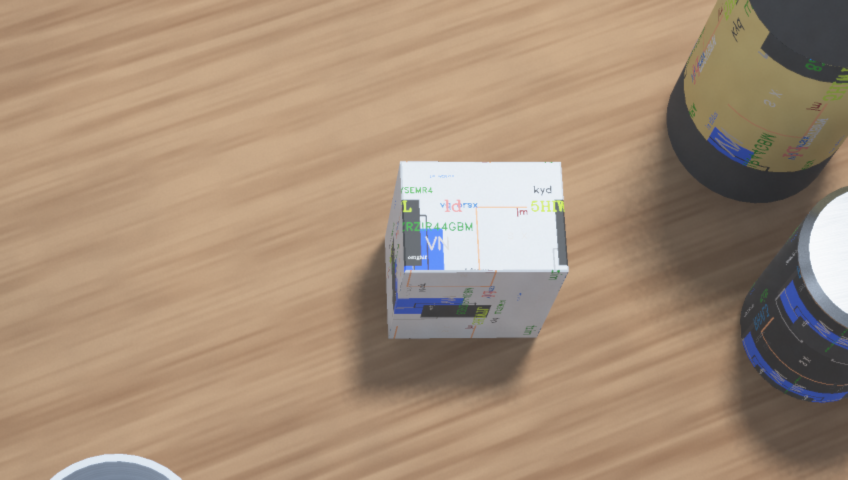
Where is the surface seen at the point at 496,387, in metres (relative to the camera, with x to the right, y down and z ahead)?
(0.035, 0.072, 0.886)

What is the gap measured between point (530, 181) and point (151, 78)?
22.2 cm

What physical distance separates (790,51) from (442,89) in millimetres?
211

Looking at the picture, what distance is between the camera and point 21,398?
86.2cm

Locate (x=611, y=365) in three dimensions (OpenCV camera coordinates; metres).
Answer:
(0.092, 0.062, 0.895)

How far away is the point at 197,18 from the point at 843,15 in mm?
348

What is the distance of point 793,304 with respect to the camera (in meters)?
0.825

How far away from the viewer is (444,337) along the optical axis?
35.06 inches

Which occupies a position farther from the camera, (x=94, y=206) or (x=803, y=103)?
(x=94, y=206)

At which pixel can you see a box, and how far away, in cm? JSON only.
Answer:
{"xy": [474, 249], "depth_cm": 80.8}

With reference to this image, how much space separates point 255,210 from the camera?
35.71 inches

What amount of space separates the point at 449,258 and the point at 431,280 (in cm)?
1.5

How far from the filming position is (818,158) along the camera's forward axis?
892 mm

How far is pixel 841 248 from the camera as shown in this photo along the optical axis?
80.8 centimetres

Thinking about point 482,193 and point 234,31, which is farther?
point 234,31

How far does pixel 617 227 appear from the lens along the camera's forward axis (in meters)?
0.922

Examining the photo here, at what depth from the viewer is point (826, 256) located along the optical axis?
2.645 feet

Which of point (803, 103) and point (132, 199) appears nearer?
point (803, 103)
